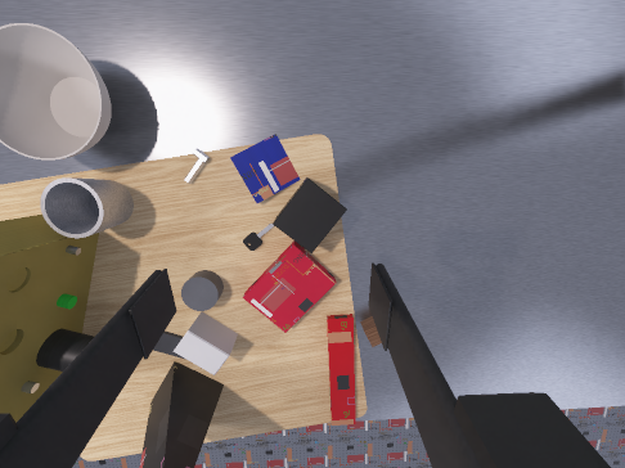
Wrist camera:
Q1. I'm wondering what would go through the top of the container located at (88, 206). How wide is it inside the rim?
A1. about 4.9 cm

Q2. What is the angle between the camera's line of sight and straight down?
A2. about 12 deg

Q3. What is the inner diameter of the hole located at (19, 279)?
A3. about 2.2 cm

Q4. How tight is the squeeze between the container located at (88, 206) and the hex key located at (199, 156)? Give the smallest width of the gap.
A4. about 6.4 cm

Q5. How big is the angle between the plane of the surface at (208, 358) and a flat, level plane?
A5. about 0 deg

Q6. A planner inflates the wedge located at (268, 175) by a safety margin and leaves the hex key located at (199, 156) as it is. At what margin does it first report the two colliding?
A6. about 2.4 cm

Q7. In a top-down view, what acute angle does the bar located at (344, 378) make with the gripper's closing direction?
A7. about 88 deg

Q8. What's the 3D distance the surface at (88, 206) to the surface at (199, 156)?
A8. about 14.0 cm

